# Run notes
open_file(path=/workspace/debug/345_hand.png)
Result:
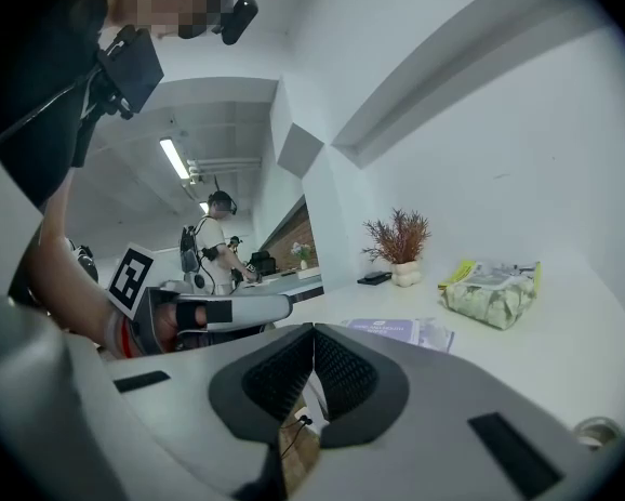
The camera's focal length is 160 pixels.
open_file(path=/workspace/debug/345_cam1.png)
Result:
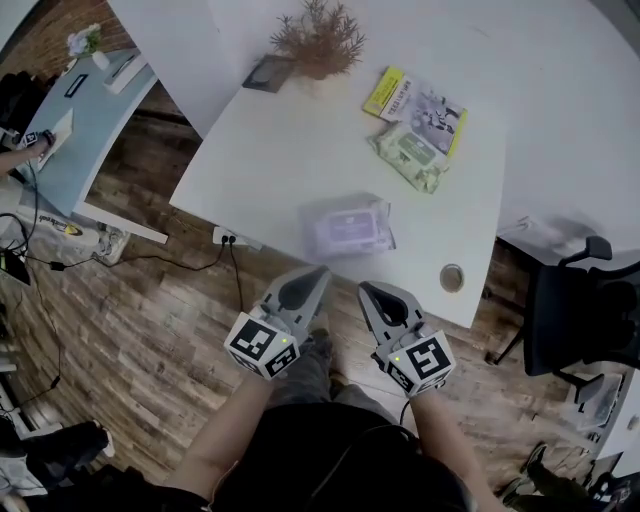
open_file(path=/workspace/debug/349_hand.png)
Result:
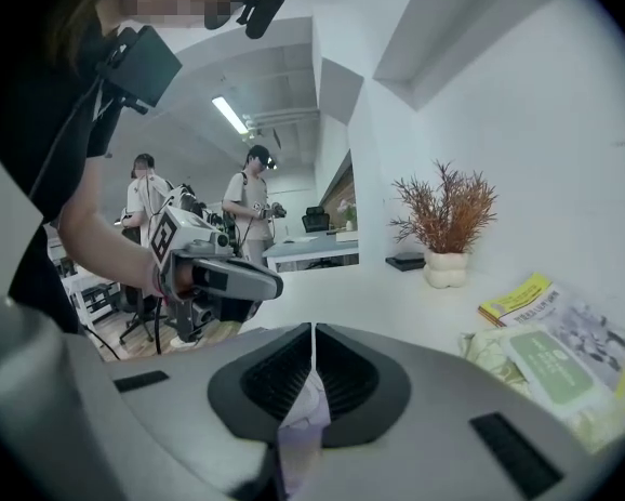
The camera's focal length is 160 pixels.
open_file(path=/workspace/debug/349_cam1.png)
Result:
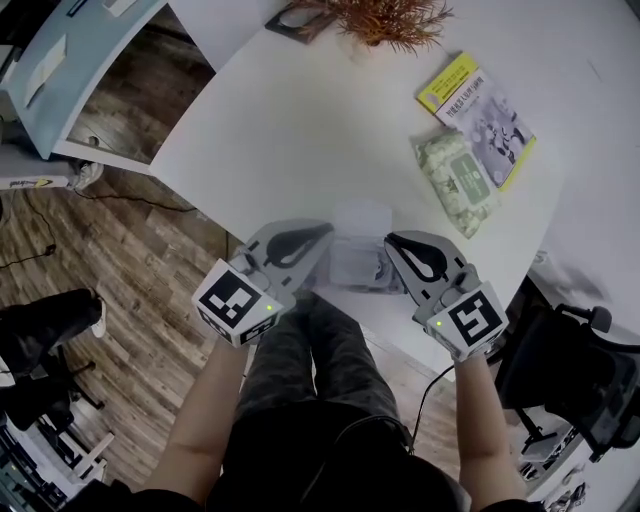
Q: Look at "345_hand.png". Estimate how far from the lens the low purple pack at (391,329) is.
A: around 18.0 centimeters
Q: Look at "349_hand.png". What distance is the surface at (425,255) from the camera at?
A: around 35.7 centimeters
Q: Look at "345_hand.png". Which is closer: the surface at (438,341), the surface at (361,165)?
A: the surface at (438,341)
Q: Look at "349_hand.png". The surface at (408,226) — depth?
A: around 39.8 centimeters
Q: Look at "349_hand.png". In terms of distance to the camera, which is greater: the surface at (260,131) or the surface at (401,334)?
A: the surface at (260,131)
